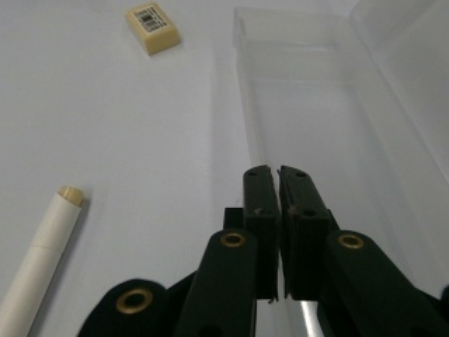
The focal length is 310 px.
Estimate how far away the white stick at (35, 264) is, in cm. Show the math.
True size ≈ 1.2 cm
Opposite edges: (24, 259), (52, 272)
Size in pixels = √((52 − 24)² + (272 − 259)²) = 31 px
Depth = focal length × true size / size in pixels = 310 × 1.2 / 31 = 12.0 cm
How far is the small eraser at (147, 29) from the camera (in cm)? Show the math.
True size ≈ 2.4 cm
Opposite edges: (134, 36), (168, 19)
Size in pixels = √((168 − 134)² + (36 − 19)²) = 38 px
Depth = focal length × true size / size in pixels = 310 × 2.4 / 38 = 19.6 cm
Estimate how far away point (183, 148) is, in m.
0.16
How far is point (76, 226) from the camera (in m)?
0.14
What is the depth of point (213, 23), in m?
0.21
